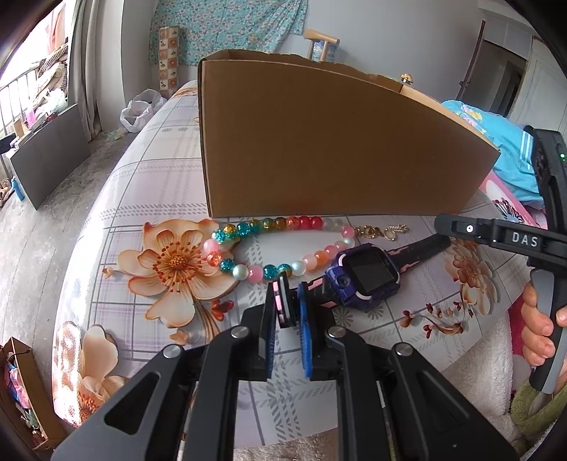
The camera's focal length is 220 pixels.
Q: In terms of depth, which comes first from the camera: the spot at (419, 93) or the spot at (382, 71)?
A: spot at (419, 93)
Q: Estimate the distance from the camera to the spot at (229, 160). In centimetres, please. Number only.
A: 12.1
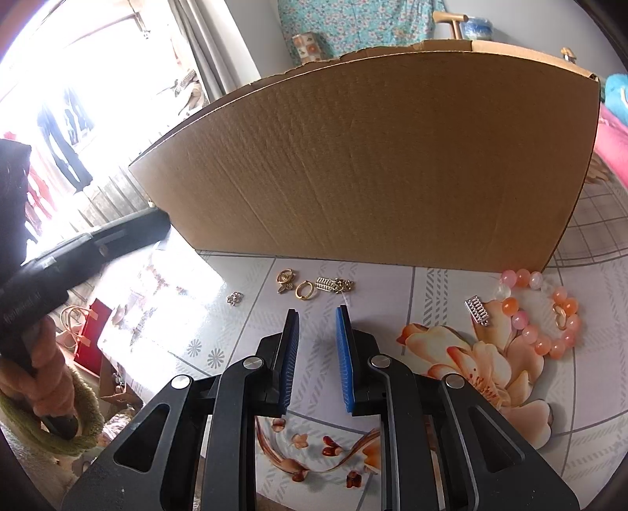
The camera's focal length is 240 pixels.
Q: In terms of depth, which comes first from the camera: the spot at (228, 298) or the spot at (340, 120)?
A: spot at (340, 120)
Q: Estimate the distance from the camera to the spot at (474, 141). In centimetres, please. Number only.
A: 6.2
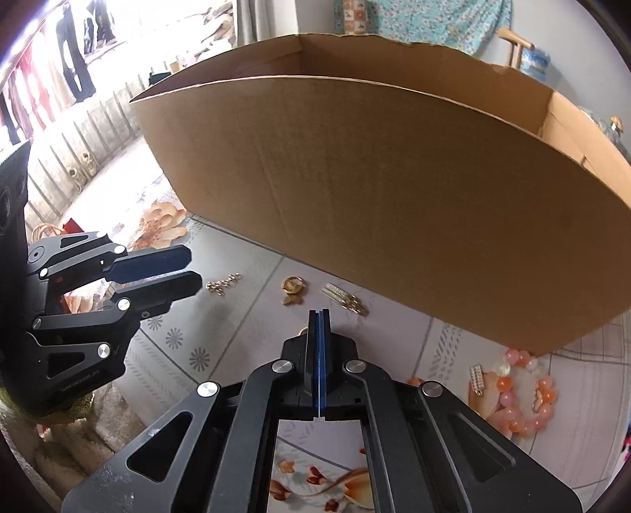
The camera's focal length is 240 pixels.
Q: In terms of depth, which comes first from the camera: the spot at (427, 444) or the spot at (329, 383)?
A: spot at (427, 444)
Q: Estimate the distance from the camera to the spot at (177, 398). In centimetres, please. Number only.
A: 11.2
